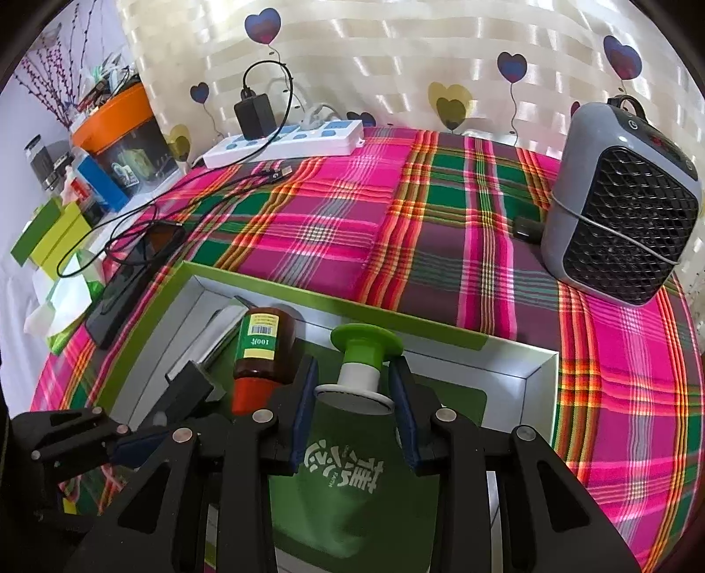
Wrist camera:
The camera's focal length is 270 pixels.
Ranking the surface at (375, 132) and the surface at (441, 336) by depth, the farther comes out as the surface at (375, 132).
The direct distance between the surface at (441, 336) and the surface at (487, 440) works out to 0.058 m.
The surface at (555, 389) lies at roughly 0.087 m from the camera.
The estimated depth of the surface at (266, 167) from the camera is 0.318 m.
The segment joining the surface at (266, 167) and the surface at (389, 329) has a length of 0.293 m.
